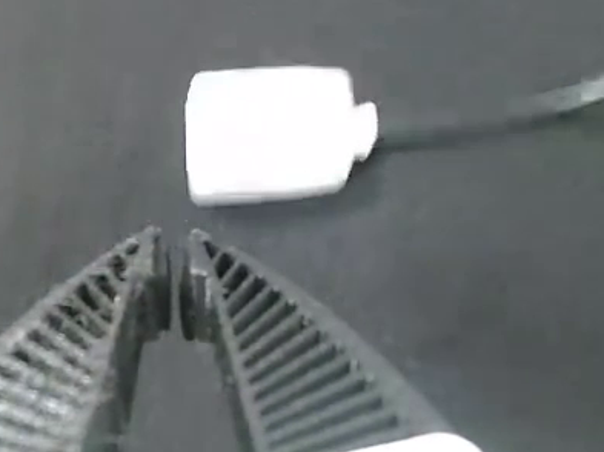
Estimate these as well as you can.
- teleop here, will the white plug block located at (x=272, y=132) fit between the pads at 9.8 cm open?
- Yep
